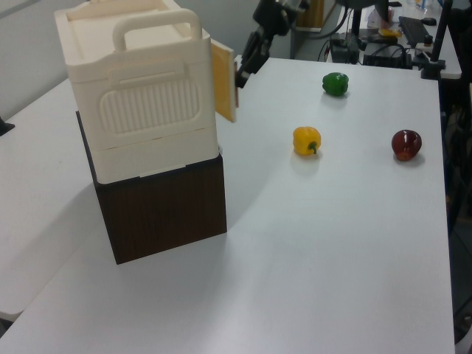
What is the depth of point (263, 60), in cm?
84.1
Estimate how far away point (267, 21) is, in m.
0.83
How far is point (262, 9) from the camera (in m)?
0.83
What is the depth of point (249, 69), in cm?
87.4
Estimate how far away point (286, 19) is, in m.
0.82
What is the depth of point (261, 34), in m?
0.85
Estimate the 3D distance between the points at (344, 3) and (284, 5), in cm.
12.7
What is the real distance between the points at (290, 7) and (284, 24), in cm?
3.2
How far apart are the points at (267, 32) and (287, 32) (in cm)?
4.2
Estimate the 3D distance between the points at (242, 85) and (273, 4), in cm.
17.2
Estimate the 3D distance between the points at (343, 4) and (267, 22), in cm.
15.1
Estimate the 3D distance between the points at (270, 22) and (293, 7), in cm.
4.9
